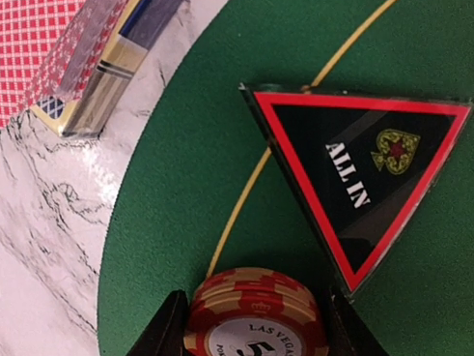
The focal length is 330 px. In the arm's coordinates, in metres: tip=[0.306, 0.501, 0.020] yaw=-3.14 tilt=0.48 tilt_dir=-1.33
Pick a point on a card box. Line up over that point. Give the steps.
Card box: pixel (156, 6)
Spot straight below the gripper: (253, 306)
Gap right in the image ≈ -0.027 m
Gap up in the image ≈ 0.090 m
Image right, in the arm's axes = (cos(yaw), sin(yaw)) = (cos(-3.14), sin(-3.14)) = (-1.000, -0.002)
Image up, in the arm's axes = (-sin(yaw), cos(yaw)) = (0.002, -1.000)
Move = gap right × image right + gap up × image up = -0.027 × (-1.000, -0.002) + 0.090 × (0.002, -1.000) = (0.027, -0.090) m
New position = tip + move = (0.306, 0.501) + (0.027, -0.090) = (0.333, 0.411) m
Distance to move = √(0.027² + (-0.090)²) = 0.094 m
Lined up to begin with (within 0.02 m)? 0.094 ≥ 0.02, so no
